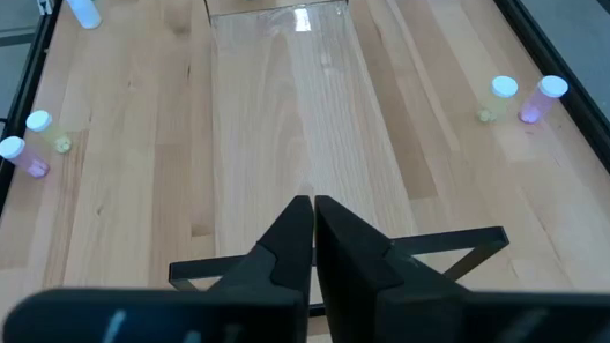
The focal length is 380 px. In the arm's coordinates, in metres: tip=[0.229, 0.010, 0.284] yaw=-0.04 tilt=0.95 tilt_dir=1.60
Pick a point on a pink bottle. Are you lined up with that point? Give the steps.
Pink bottle: at (550, 89)
Going straight down, the gripper lands at: (314, 340)
Gap right in the image ≈ 0.277 m
Gap up in the image ≈ 0.244 m
Image right, in the arm's axes = (cos(yaw), sin(yaw)) = (cos(-0.04), sin(-0.04)) = (0.999, -0.040)
Image up, in the arm's axes = (-sin(yaw), cos(yaw)) = (0.040, 0.999)
Move = gap right · image right + gap up · image up = 0.277 · (0.999, -0.040) + 0.244 · (0.040, 0.999) = (0.286, 0.233) m
Target = tip + move = (0.229, 0.010) + (0.286, 0.233) = (0.515, 0.243) m
Distance to move = √(0.286² + 0.233²) = 0.369 m
Lined up (within 0.02 m)? 0.369 ≥ 0.02, so no
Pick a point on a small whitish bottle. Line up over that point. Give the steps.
Small whitish bottle: at (39, 124)
Going straight down, the gripper lands at: (314, 340)
Gap right in the image ≈ -0.315 m
Gap up in the image ≈ 0.225 m
Image right, in the arm's axes = (cos(yaw), sin(yaw)) = (cos(-0.04), sin(-0.04)) = (0.999, -0.040)
Image up, in the arm's axes = (-sin(yaw), cos(yaw)) = (0.040, 0.999)
Move = gap right · image right + gap up · image up = -0.315 · (0.999, -0.040) + 0.225 · (0.040, 0.999) = (-0.306, 0.237) m
Target = tip + move = (0.229, 0.010) + (-0.306, 0.237) = (-0.077, 0.247) m
Distance to move = √((-0.306)² + 0.237²) = 0.387 m
Lined up already (within 0.02 m)? 0.387 ≥ 0.02, so no
